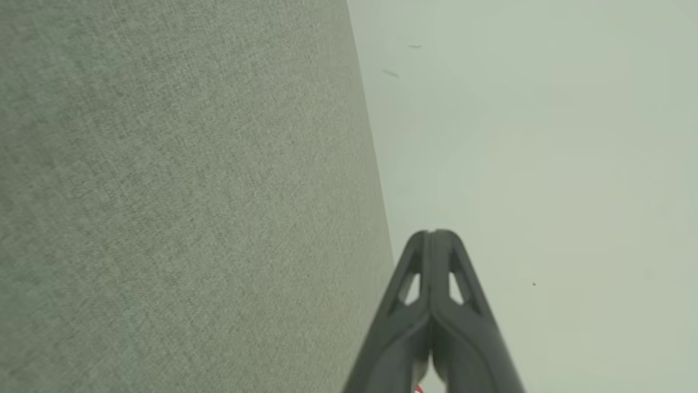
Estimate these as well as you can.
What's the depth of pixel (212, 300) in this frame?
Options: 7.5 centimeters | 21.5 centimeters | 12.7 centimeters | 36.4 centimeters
21.5 centimeters
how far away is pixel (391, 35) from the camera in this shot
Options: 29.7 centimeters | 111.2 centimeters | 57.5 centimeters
57.5 centimeters
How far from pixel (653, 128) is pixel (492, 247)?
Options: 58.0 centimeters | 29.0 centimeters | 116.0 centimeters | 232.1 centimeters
29.0 centimeters
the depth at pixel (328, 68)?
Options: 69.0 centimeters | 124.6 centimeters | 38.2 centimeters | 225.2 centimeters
38.2 centimeters
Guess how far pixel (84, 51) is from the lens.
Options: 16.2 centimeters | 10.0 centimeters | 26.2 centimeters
16.2 centimeters
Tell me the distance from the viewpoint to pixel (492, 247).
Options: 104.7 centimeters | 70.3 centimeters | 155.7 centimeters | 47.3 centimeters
70.3 centimeters
